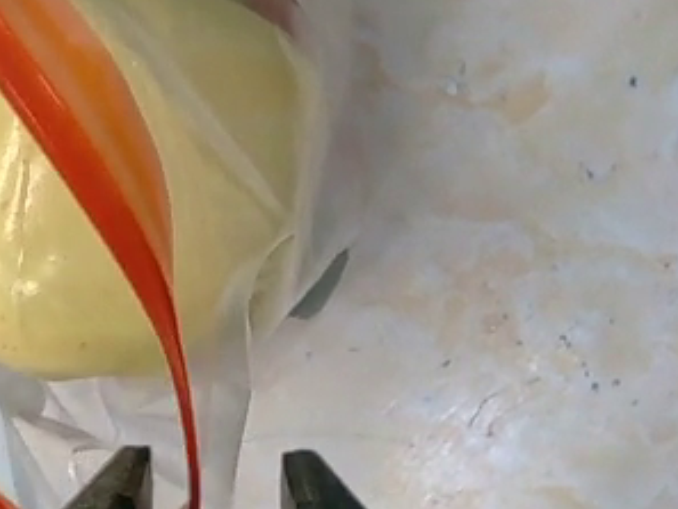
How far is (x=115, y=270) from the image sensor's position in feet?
0.42

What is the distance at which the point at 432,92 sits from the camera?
1.091 feet

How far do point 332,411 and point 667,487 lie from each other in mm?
127

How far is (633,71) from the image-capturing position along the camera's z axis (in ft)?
1.09

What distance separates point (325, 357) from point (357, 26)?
121 mm

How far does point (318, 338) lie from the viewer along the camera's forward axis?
1.109 feet

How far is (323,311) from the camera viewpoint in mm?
338

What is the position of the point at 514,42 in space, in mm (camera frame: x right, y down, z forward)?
(61, -74, 331)

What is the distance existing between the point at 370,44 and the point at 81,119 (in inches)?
9.25

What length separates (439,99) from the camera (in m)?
0.33

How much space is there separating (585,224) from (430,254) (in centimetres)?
5.6

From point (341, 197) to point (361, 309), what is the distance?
0.04 metres

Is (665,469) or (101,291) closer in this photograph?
(101,291)

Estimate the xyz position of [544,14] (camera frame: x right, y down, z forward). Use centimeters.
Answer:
(7.1, -8.3, 33.0)

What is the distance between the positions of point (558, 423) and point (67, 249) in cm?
25.1

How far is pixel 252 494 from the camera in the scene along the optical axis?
34.2 cm

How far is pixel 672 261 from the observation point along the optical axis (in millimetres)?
334

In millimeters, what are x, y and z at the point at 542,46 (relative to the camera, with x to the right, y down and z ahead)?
(71, -73, 331)

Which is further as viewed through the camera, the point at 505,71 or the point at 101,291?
the point at 505,71

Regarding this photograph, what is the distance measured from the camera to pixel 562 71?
1.087ft
